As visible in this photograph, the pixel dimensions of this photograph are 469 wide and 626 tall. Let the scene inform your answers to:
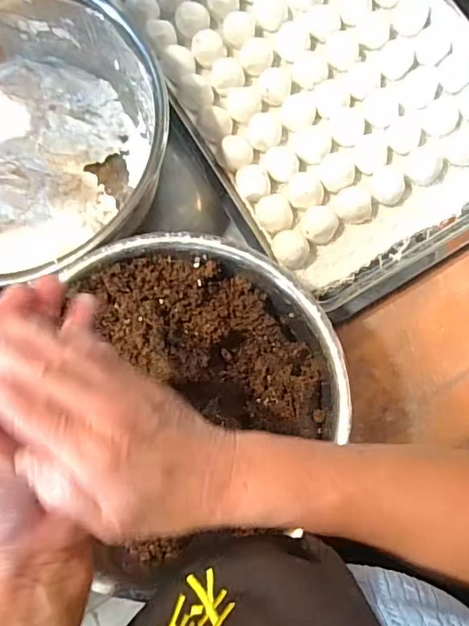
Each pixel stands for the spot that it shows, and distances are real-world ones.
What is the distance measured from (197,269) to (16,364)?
0.601ft

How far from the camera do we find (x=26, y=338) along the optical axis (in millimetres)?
270

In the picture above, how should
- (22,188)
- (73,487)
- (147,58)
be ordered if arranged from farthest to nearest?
(22,188)
(147,58)
(73,487)

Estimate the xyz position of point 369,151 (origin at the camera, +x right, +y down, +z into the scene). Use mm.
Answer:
(129, -149, 488)

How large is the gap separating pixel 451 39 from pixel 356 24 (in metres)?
0.094

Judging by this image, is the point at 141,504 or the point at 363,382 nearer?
the point at 141,504

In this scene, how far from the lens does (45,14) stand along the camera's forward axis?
50.3cm

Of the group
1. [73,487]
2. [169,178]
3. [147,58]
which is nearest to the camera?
[73,487]

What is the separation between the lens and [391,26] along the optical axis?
52.3 centimetres

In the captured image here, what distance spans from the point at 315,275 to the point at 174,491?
0.917 ft

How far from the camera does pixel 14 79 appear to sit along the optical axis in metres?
0.533

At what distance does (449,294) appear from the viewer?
461mm

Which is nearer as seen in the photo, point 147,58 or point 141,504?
point 141,504

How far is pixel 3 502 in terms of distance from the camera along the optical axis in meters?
0.245

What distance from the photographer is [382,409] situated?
449 millimetres

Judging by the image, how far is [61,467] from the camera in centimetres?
24.4

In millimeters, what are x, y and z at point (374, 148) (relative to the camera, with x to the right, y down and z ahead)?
(134, -153, 489)

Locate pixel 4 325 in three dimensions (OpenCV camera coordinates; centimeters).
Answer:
(-11.0, 0.8, 27.3)

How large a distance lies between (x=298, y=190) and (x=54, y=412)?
0.313 metres

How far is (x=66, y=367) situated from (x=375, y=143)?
0.364 meters

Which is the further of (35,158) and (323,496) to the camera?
(35,158)

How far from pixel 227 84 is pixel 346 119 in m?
0.122

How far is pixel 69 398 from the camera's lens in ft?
0.845
